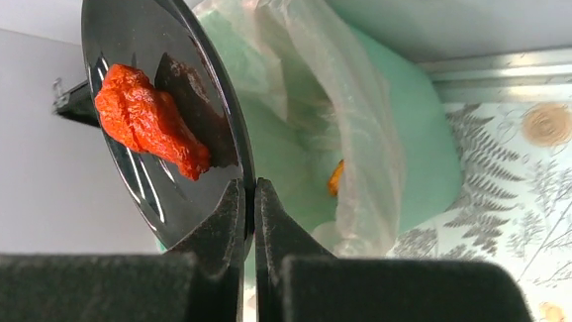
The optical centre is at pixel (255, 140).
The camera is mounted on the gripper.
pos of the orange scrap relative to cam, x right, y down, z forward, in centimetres (-4.6, -0.8, 17.3)
